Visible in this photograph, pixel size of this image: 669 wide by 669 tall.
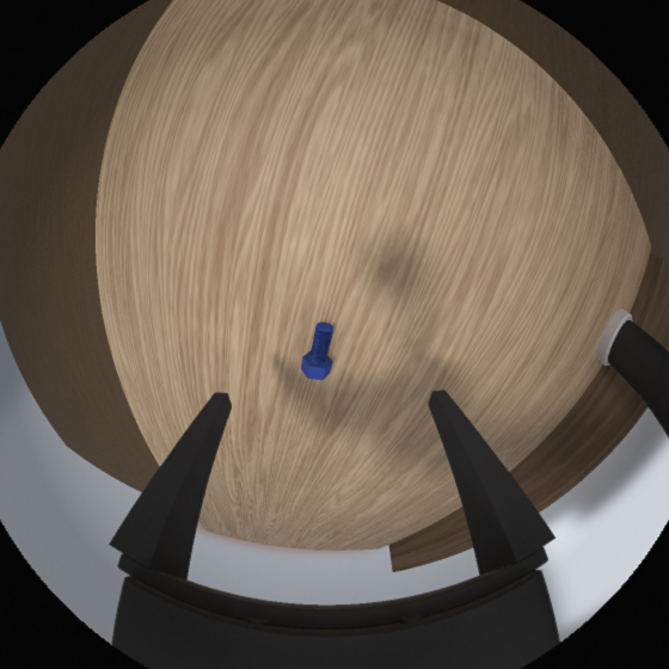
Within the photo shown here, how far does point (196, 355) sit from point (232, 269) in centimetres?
8.2

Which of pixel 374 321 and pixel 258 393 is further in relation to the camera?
pixel 258 393

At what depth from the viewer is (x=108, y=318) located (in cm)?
15.0

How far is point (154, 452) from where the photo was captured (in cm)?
26.1

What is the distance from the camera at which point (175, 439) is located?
23.5 cm

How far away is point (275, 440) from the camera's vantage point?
227 millimetres

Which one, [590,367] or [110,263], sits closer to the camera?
[110,263]

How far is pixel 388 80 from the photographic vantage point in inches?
3.14

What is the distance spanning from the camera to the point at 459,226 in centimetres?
12.8

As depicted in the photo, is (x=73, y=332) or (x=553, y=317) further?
(x=73, y=332)

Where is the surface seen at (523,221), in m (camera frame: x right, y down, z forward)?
(0.140, -0.083, 0.122)

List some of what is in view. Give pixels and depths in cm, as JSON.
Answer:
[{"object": "bolt", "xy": [318, 357], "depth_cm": 15.7}]

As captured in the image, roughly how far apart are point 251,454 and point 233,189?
0.264 meters

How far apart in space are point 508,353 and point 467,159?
0.552 ft

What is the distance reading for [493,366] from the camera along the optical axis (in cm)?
18.8

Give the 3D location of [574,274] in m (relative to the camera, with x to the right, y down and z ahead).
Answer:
(0.230, -0.058, 0.140)

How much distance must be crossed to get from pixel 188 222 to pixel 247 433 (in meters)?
0.201

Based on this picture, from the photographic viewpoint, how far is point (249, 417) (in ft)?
0.684
